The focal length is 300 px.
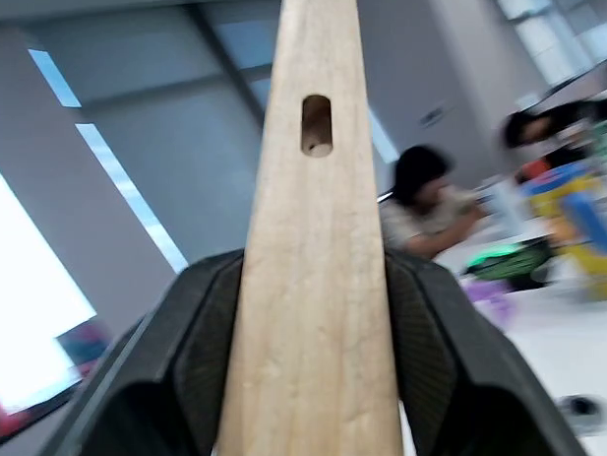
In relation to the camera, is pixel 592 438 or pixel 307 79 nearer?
pixel 307 79

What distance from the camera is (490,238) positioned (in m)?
0.959

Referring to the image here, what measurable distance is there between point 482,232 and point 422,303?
1.157 m

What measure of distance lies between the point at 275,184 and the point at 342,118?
3.1 centimetres

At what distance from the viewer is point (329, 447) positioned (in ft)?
0.196

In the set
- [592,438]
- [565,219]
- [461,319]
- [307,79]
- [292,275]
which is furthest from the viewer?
[565,219]

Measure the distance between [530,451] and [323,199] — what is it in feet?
0.221

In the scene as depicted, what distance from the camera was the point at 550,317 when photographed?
477mm

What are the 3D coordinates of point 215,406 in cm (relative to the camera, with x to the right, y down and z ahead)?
(-1.9, 3.9, 6.3)

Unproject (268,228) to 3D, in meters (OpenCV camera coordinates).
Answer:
(-0.010, 0.000, 0.083)

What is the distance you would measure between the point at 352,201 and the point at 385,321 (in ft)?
0.112

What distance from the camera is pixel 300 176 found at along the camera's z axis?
0.294ft

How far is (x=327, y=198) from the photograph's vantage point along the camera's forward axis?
0.087 m

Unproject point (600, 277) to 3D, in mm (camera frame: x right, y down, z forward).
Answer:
(448, 74, 439)

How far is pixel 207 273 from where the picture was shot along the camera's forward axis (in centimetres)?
6.8

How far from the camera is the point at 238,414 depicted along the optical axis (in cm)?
6.3

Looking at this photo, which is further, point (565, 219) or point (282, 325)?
point (565, 219)

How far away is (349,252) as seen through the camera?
79 mm

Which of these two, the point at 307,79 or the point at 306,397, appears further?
the point at 307,79

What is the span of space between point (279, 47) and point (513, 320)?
60.1 cm

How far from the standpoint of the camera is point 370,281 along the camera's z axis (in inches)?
2.98

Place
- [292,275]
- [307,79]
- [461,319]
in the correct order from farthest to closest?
[307,79], [292,275], [461,319]

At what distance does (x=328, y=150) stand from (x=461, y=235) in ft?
3.686
